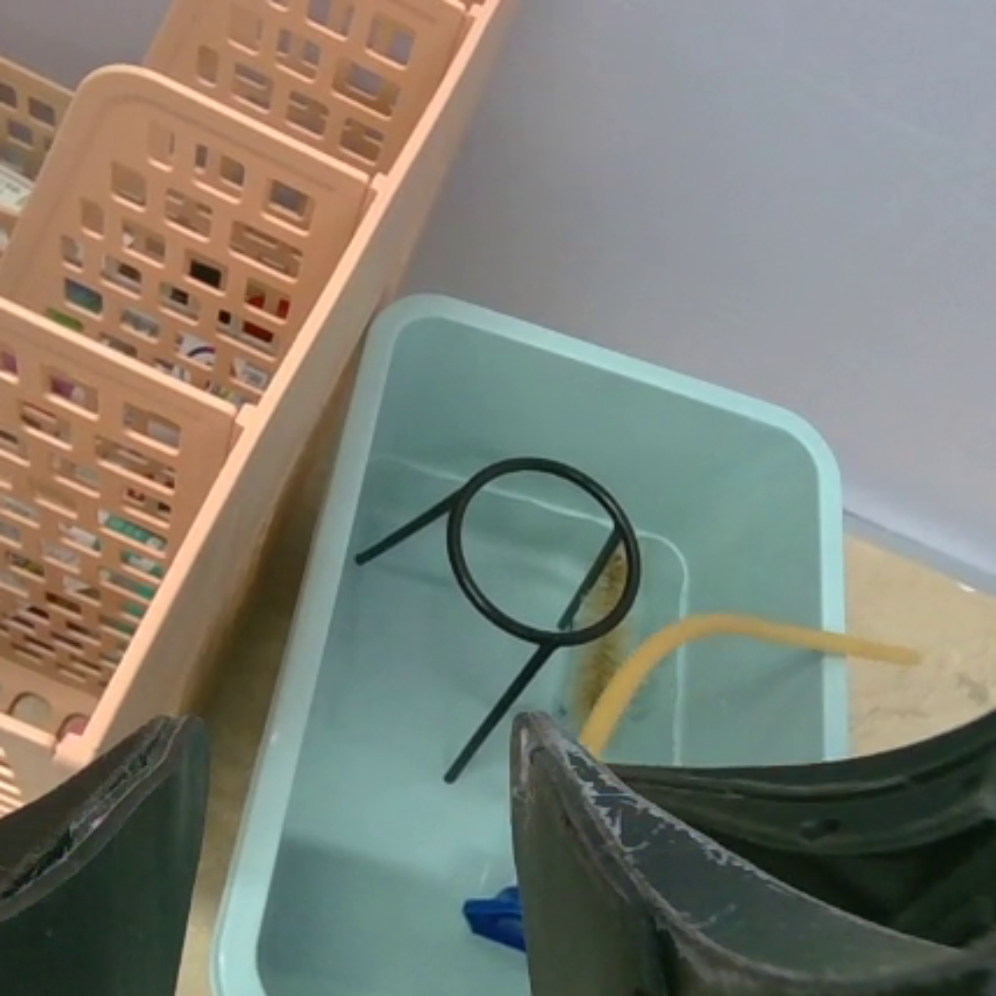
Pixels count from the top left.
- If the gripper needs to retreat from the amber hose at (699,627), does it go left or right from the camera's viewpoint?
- Left
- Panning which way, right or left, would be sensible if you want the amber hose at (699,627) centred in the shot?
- Right
